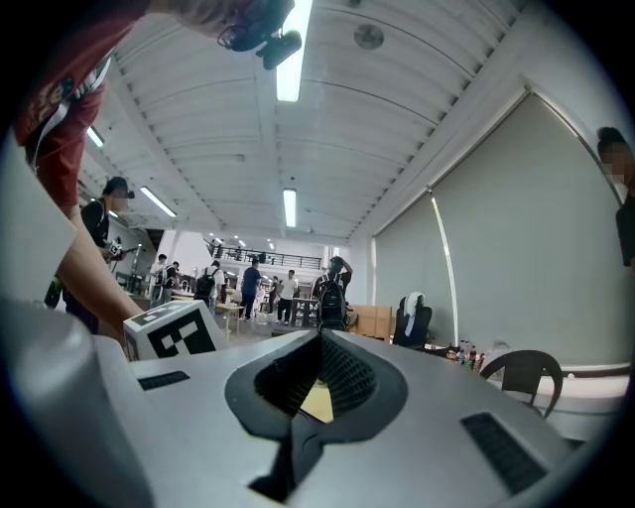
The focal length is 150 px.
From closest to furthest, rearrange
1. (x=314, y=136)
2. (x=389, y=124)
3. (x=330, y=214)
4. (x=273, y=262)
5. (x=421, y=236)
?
(x=389, y=124) < (x=314, y=136) < (x=421, y=236) < (x=330, y=214) < (x=273, y=262)

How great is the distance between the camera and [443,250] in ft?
5.581

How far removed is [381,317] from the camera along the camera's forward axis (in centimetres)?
248.4

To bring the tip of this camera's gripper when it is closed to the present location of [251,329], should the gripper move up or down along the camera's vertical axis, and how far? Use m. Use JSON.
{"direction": "down", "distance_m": 2.053}

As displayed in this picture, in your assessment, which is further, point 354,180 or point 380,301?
point 380,301

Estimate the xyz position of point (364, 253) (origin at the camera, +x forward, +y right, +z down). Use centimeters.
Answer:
(357.1, 107.0, -3.4)

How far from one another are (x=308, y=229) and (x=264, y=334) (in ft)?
10.542

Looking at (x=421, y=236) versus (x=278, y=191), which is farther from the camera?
(x=278, y=191)

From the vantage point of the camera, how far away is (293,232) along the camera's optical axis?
4377 mm

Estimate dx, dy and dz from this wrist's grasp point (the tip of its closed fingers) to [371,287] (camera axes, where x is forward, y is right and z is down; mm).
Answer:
(3200, 1175, 692)

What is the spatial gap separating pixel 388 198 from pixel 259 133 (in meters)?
2.384

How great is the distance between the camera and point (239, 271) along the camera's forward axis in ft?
15.924

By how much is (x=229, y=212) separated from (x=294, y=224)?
6.156 feet

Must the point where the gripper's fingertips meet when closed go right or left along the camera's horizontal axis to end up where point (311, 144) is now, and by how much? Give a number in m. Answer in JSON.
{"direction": "left", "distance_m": 0.129}

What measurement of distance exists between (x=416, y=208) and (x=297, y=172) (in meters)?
2.096

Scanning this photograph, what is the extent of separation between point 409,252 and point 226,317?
3970 millimetres

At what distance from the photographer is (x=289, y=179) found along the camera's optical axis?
8.154 feet

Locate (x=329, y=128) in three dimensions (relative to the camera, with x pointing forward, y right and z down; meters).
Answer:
(1.572, 0.116, -1.610)

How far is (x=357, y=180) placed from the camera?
2.417 meters

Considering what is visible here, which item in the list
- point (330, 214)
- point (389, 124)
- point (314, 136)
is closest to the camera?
point (389, 124)

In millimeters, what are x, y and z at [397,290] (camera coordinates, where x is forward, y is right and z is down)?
(2562, 1417, 654)

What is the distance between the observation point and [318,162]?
6.945 ft

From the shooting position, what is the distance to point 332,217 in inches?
144.17

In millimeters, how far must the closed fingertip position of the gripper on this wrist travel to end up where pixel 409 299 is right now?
2052

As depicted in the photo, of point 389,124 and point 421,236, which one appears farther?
point 421,236

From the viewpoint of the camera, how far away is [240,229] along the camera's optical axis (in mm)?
4178

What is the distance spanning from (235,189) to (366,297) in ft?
12.082
